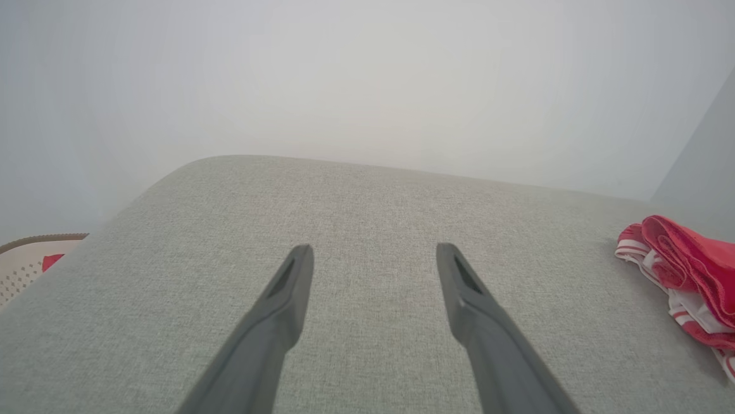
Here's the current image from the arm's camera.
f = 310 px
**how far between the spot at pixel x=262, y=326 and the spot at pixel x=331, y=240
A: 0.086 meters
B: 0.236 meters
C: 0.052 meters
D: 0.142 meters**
B

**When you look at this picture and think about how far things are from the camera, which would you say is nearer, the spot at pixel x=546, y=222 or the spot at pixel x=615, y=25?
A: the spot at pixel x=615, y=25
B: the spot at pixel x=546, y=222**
B

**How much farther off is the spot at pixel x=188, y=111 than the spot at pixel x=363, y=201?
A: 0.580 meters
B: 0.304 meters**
B

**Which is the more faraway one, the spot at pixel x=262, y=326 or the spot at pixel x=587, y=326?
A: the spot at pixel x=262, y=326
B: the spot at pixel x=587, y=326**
B

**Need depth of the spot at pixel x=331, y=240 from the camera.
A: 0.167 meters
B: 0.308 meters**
B

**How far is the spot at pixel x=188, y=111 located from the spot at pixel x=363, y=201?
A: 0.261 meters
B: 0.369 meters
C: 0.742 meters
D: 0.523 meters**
D

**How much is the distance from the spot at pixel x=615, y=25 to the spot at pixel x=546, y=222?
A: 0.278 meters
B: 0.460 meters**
B

